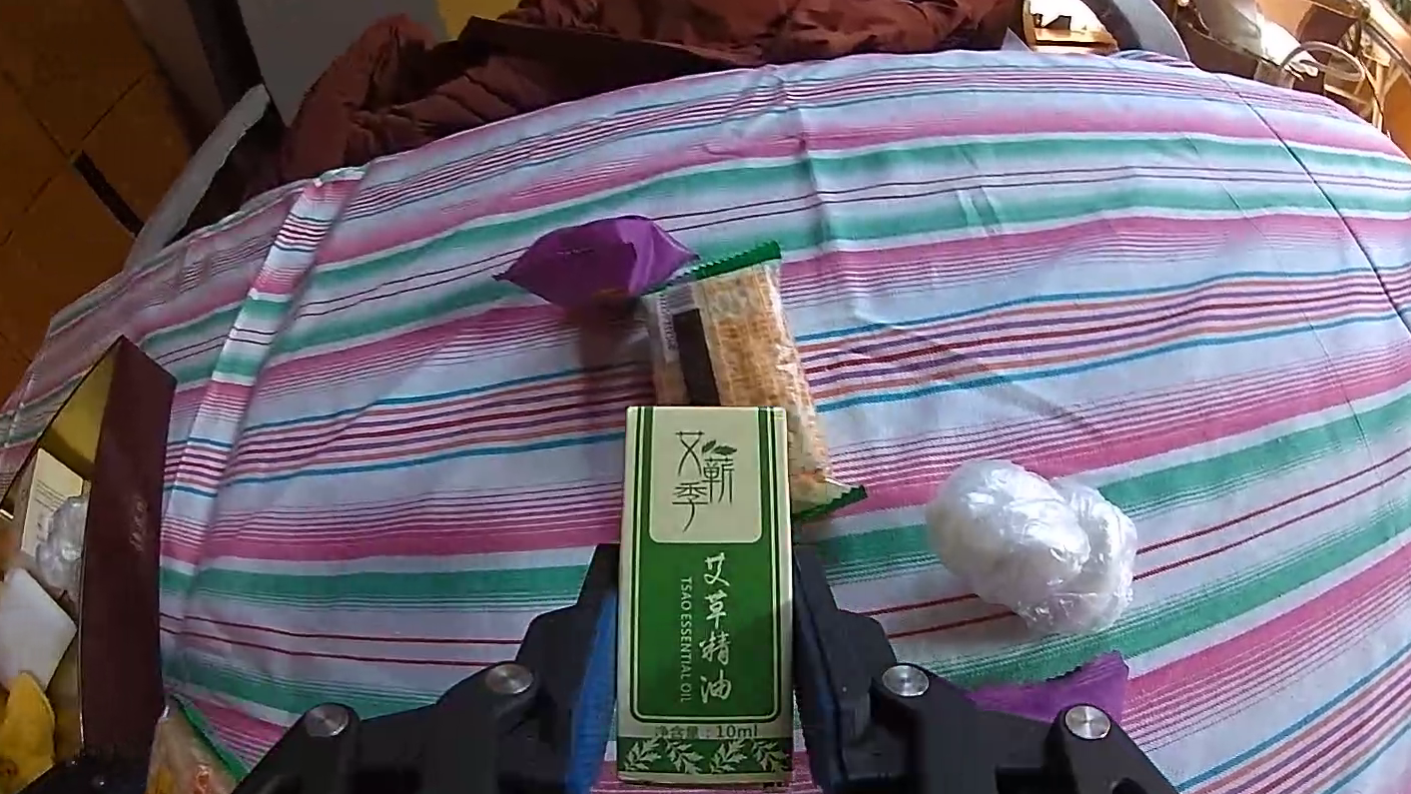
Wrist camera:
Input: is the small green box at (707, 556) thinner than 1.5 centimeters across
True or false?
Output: False
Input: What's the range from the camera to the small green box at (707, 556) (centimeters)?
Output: 10.2 centimeters
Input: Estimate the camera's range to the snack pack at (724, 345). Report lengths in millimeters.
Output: 202 millimeters
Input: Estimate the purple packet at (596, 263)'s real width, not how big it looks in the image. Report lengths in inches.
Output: 1.2 inches
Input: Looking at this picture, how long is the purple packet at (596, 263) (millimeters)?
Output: 65 millimeters
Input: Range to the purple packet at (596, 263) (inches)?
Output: 8.3 inches
